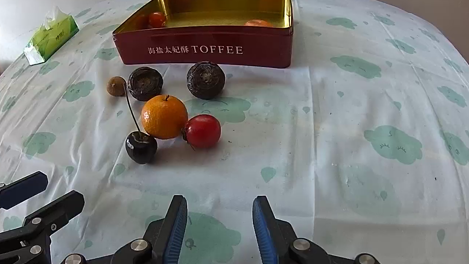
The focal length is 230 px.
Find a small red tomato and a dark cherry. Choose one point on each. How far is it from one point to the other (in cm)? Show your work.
Small red tomato: pixel (201, 133), depth ≈ 17.4 cm
Dark cherry: pixel (140, 144), depth ≈ 17.3 cm
Difference in the image plane ≈ 5.0 cm
Depth difference = 17.4 - 17.3 = 0.1 cm
Distance = sqrt(difference in the image plane^2 + depth difference^2) = sqrt(5.0^2 + 0.1^2) = 5.0 cm
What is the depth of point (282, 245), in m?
0.077
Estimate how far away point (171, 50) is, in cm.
25.6
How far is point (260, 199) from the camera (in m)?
0.113
